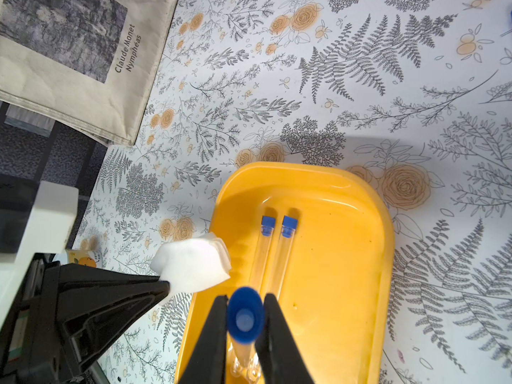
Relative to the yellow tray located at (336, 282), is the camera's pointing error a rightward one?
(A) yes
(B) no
(B) no
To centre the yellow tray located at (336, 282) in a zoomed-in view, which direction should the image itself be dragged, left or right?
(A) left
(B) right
(A) left
